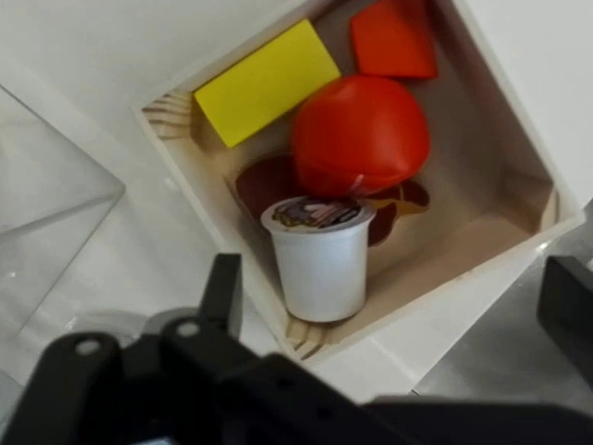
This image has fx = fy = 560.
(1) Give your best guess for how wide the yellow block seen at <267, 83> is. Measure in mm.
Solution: 29 millimetres.
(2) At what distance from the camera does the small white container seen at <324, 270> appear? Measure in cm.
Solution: 23.0 centimetres.
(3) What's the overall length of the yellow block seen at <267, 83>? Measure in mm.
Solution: 60 millimetres.
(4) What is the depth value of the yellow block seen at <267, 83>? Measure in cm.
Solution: 24.2 centimetres.
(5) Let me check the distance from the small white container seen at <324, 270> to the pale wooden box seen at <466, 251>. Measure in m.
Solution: 0.066 metres.
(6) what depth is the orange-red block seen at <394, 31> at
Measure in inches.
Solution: 8.8 inches.
